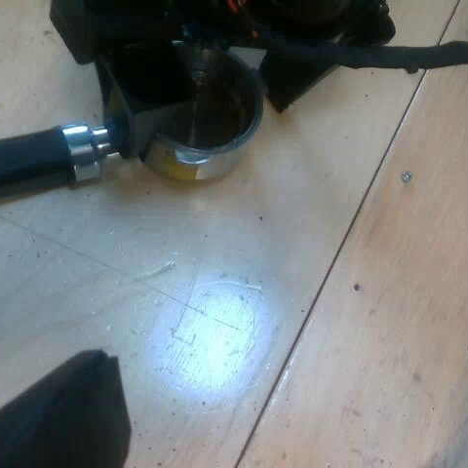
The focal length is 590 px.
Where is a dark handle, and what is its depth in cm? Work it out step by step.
Pixel: (33, 161)
Edges: (21, 136), (33, 189)
Apparent size = √((33 - 21)² + (189 - 136)²) = 54 px
True size ≈ 2.4 cm
Depth = focal length · true size / apparent size = 590 · 2.4 / 54 = 26.2 cm
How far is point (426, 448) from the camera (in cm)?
29.9
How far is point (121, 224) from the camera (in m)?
0.288
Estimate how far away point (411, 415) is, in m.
0.301
